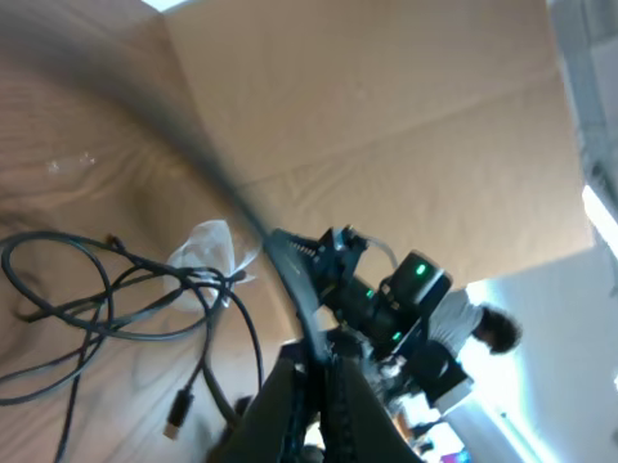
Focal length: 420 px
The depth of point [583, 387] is 129.4in.
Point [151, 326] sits 21.2in from the camera.
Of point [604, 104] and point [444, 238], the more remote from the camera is point [604, 104].
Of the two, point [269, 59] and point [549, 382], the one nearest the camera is point [269, 59].
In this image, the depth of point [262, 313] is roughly 37.6in.
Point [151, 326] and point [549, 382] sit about 144.9in from each other.
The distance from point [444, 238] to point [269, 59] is 22.2in.
